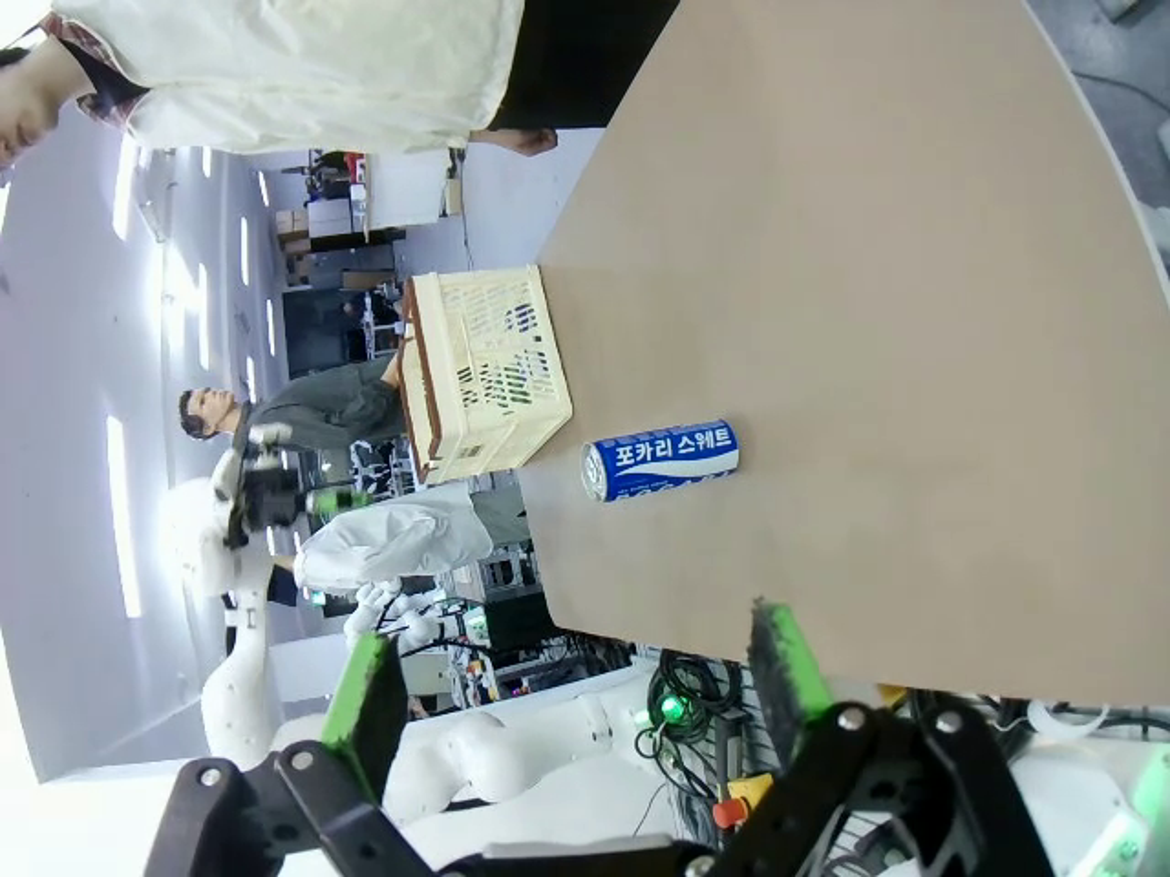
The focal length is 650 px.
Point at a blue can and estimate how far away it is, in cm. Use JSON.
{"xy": [655, 461], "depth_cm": 54.5}
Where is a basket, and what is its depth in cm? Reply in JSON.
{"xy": [485, 391], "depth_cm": 91.6}
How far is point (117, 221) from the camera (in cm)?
306.1
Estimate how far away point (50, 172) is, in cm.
210.7
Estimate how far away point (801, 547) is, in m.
0.50
